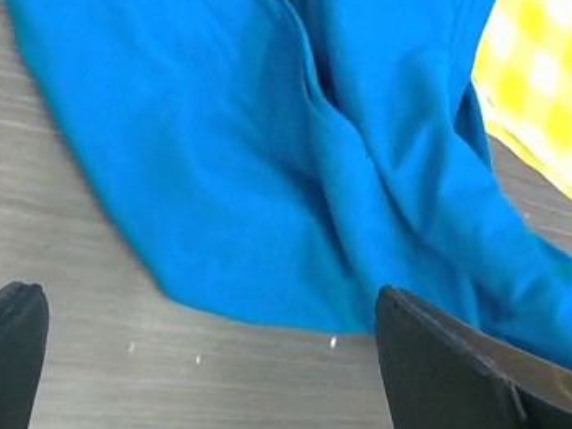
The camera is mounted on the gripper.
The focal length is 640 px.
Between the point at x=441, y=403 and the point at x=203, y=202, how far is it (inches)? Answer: Just about 7.2 inches.
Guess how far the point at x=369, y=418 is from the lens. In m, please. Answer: The camera is 0.358 metres from the point at x=369, y=418.
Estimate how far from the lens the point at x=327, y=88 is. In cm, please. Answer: The point at x=327, y=88 sits about 30.1 centimetres away.
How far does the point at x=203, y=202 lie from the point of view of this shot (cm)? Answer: About 27.8 centimetres.
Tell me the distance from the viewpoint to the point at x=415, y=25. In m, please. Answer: I'd estimate 0.311 metres.
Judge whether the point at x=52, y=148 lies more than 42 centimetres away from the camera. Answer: no
